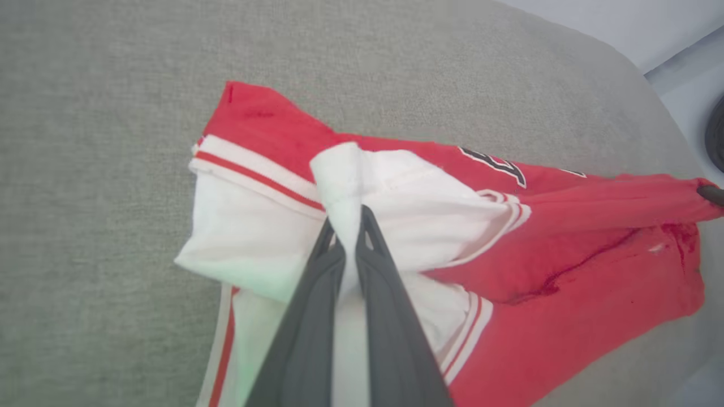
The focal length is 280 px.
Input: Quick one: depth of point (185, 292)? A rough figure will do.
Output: It's roughly 5 inches from the lens.
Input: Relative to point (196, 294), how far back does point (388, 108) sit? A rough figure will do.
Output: I'd say 3 inches.
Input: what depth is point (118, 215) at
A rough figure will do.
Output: It's about 5 inches away.
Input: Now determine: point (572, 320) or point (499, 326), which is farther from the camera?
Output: My answer is point (572, 320).
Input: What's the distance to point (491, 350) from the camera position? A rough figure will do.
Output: It's roughly 6 inches from the lens.
